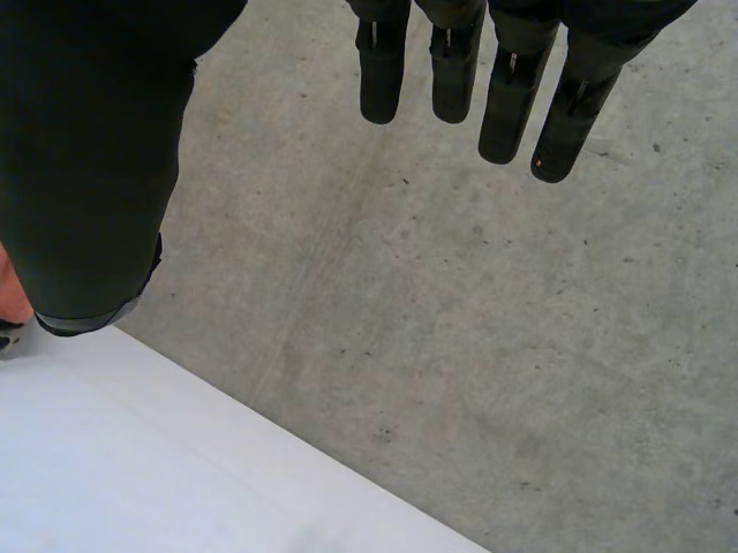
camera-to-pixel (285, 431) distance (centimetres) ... 70.3
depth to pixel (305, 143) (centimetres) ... 71.8
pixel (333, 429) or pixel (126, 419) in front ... pixel (126, 419)
